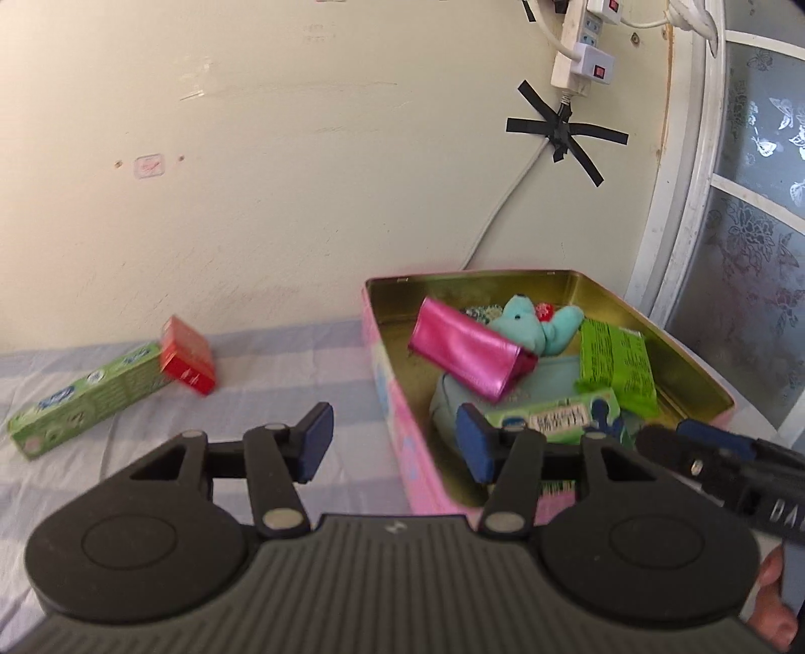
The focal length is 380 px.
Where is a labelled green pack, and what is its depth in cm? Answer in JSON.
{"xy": [559, 418], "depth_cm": 24.8}
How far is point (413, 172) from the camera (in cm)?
40.7
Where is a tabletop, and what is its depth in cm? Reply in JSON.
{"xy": [282, 383], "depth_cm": 36.0}
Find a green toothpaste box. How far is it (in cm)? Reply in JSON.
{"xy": [91, 393], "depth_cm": 26.9}
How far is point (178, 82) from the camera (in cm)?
27.7
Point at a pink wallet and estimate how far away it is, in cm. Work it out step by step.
Pixel: (471, 360)
Opposite edges: (453, 377), (484, 324)
Size in the image = √((484 - 453)² + (377 - 324)²) = 61 px
Real size ≈ 5.1 cm
Distance from the camera = focal length × real size / size in the image = 380 × 5.1 / 61 = 31.8 cm
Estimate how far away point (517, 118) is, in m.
0.399
